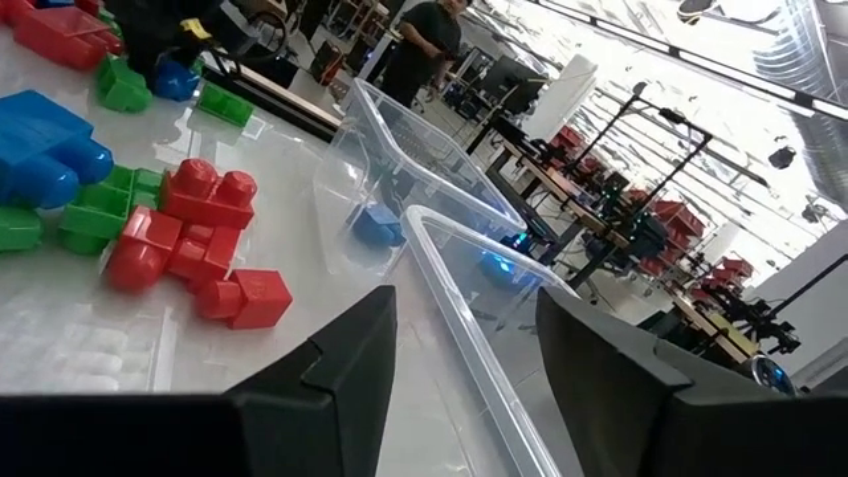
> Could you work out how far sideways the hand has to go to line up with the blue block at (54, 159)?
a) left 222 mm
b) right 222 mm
a
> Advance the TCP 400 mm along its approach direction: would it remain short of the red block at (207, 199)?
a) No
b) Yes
a
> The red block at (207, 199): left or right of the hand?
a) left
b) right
a
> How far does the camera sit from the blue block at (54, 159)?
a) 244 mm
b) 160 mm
a
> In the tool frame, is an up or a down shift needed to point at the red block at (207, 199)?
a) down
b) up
a
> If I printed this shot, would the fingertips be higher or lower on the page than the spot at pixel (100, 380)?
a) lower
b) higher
b
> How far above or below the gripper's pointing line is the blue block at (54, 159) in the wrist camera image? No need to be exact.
up 13 mm
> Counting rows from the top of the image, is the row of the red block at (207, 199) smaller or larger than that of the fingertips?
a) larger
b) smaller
b
